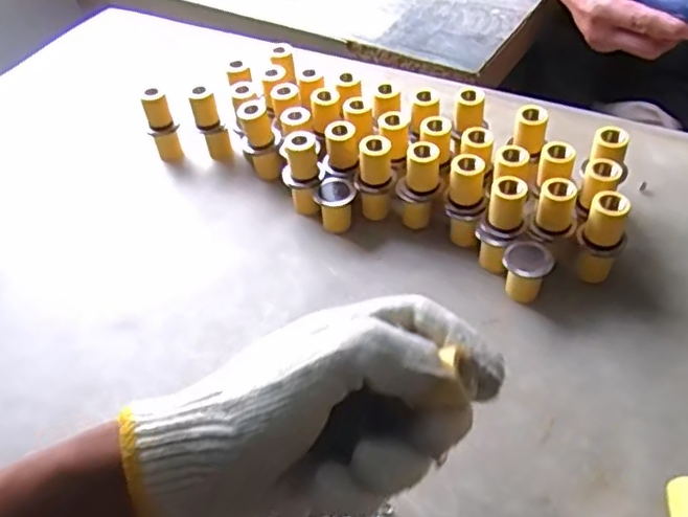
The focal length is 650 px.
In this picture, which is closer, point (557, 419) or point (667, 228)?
point (557, 419)

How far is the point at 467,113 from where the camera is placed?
0.495 m

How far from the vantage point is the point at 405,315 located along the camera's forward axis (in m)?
0.291

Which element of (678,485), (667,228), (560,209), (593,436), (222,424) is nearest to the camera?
(222,424)

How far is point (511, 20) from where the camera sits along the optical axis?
0.700m

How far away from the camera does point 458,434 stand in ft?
0.909

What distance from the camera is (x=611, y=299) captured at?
42.9cm

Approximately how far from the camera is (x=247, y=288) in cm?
46.0

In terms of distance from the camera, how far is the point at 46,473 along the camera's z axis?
0.257m

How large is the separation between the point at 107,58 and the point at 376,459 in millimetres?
620

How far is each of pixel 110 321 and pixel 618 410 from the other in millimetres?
328

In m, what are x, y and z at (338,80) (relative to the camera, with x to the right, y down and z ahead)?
(-0.005, -0.143, 0.524)

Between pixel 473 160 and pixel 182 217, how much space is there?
23.3 cm

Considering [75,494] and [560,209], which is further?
[560,209]

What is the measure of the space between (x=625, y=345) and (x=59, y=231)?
0.427 m

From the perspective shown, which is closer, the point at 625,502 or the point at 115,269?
the point at 625,502

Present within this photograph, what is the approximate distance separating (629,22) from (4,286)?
0.564 metres

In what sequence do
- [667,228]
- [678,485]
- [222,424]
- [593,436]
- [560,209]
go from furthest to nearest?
[667,228] > [560,209] > [593,436] > [678,485] > [222,424]

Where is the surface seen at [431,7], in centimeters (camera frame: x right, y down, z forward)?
(9.8, -28.2, 73.8)

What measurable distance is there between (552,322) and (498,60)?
360mm

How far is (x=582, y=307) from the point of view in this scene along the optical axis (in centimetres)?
42.7

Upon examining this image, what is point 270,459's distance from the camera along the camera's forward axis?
25.7 centimetres

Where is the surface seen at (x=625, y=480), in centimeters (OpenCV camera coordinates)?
(14.9, 11.7, 34.6)
